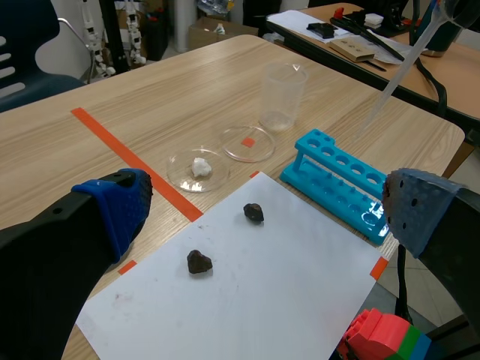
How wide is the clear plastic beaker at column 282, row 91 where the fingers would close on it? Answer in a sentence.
The width of the clear plastic beaker at column 282, row 91 is 6.9 cm.
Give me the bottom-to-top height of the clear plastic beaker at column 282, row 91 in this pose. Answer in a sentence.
The clear plastic beaker at column 282, row 91 rises 9.5 cm from the work surface.
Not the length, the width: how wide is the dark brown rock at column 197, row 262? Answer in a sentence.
The true width of the dark brown rock at column 197, row 262 is 2.5 cm.
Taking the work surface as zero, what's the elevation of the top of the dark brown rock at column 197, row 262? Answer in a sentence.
The top of the dark brown rock at column 197, row 262 is 1.9 cm above the work surface.
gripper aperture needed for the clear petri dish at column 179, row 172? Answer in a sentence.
The span of the clear petri dish at column 179, row 172 from edge to edge is 8.9 cm.
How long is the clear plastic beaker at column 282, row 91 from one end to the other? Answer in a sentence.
The estimated length of the clear plastic beaker at column 282, row 91 is 11.4 cm.
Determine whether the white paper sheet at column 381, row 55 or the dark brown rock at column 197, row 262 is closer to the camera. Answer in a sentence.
Of the dark brown rock at column 197, row 262 and the white paper sheet at column 381, row 55, the one nearer the lens is the dark brown rock.
